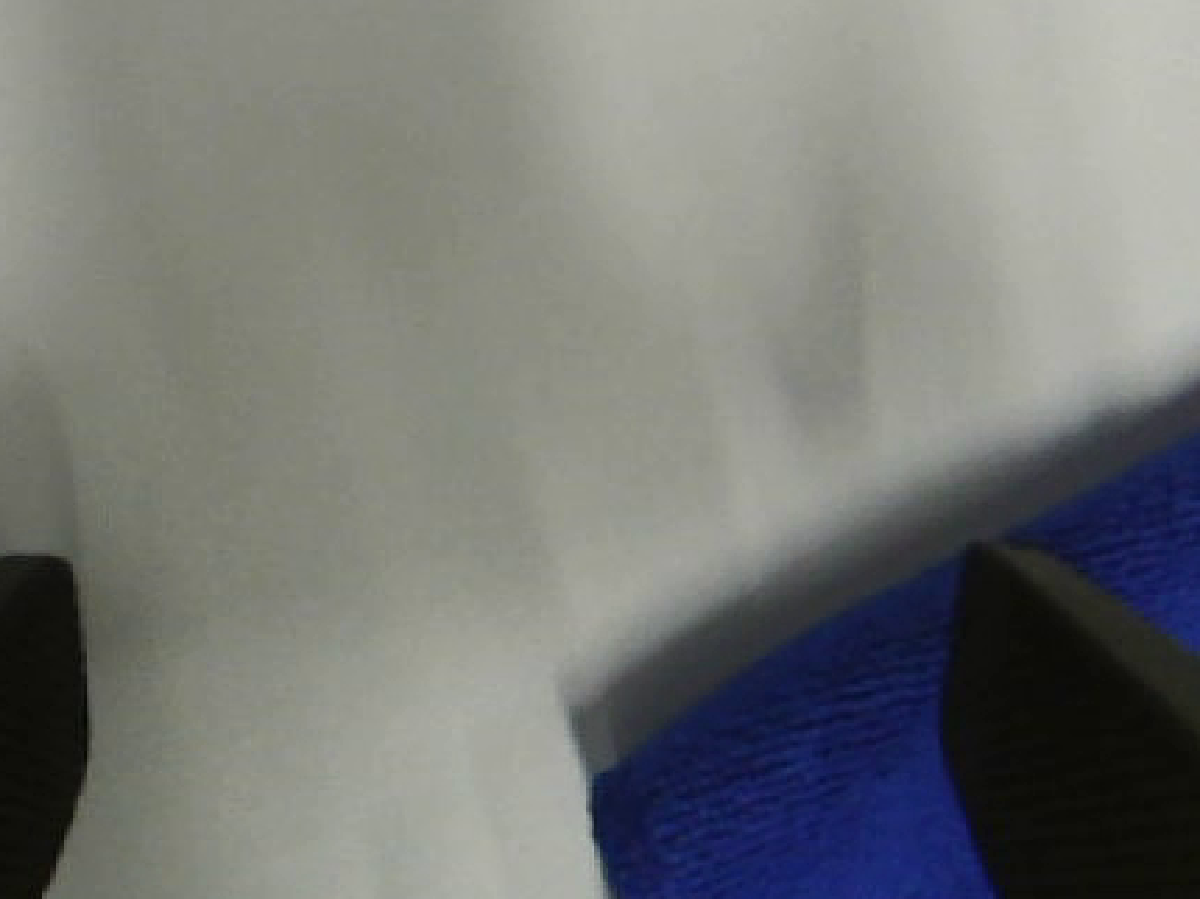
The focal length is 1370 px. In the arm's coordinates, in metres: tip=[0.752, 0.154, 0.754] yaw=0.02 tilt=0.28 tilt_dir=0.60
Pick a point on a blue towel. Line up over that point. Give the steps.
Blue towel: pixel (793, 872)
Where the gripper would land: (453, 543)
Error right in the image ≈ 0.035 m
Error up in the image ≈ -0.036 m
Image right, in the arm's axes = (cos(yaw), sin(yaw)) = (cos(0.02), sin(0.02)) = (1.000, 0.020)
Image up, in the arm's axes = (-sin(yaw), cos(yaw)) = (-0.020, 1.000)
Move = error right * image right + error up * image up = 0.035 * (1.000, 0.020) + (-0.036) * (-0.020, 1.000) = (0.036, -0.035) m
Target = tip + move = (0.752, 0.154) + (0.036, -0.035) = (0.788, 0.119) m
Length of the move = sqrt(0.036^2 + (-0.035)^2) = 0.050 m
Lined up before moving (within 0.02 m)? 0.050 >= 0.02, so no
